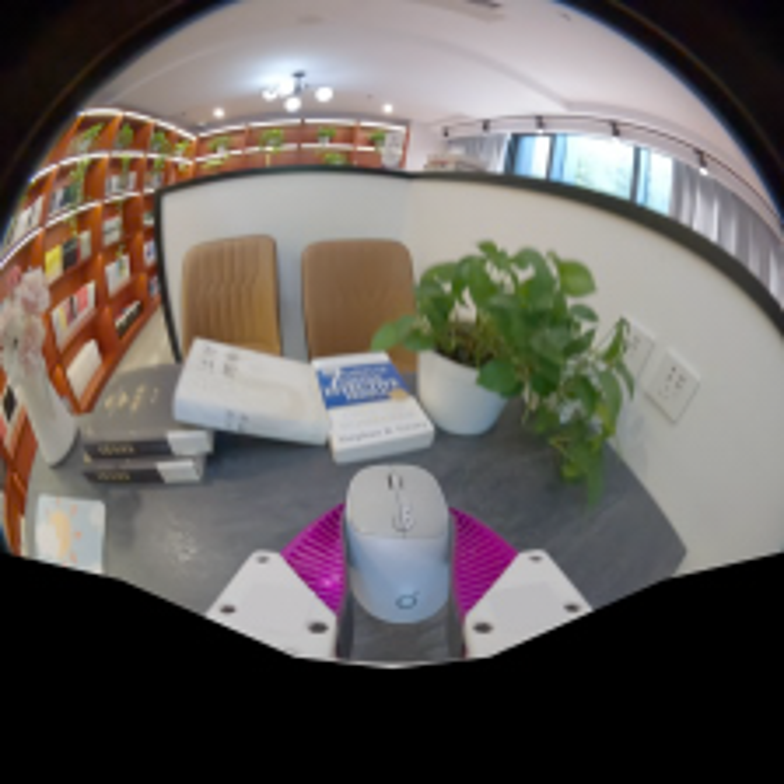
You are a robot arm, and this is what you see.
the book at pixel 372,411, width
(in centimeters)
12.3 centimeters or so.

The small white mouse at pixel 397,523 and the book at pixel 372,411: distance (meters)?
0.319 meters or so.

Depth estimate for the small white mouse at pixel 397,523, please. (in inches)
The depth is 4.8 inches.

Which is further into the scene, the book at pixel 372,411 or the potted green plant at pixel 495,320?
The book is the more distant one.

